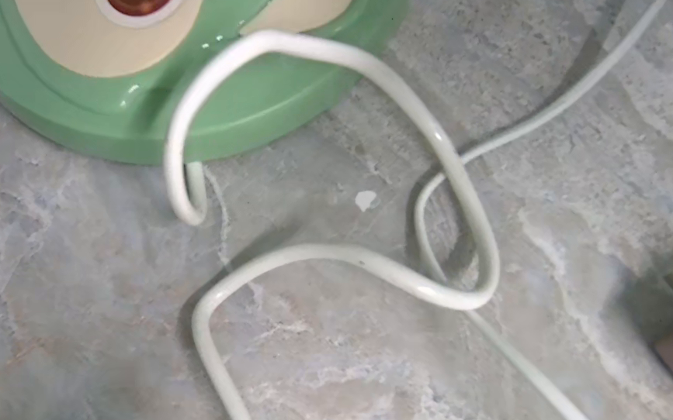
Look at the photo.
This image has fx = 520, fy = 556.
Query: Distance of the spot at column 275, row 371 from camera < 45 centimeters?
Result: yep
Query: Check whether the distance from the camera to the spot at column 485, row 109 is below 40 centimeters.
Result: yep
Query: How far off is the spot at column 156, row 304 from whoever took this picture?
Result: 19.5 centimeters
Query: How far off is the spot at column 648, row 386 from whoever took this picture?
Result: 19.3 centimeters
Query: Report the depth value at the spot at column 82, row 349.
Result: 18.7 centimeters
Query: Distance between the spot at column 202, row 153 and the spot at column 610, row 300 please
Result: 15.9 centimeters
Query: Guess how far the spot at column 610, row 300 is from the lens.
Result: 20.3 centimeters
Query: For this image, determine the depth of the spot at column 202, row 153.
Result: 20.6 centimeters
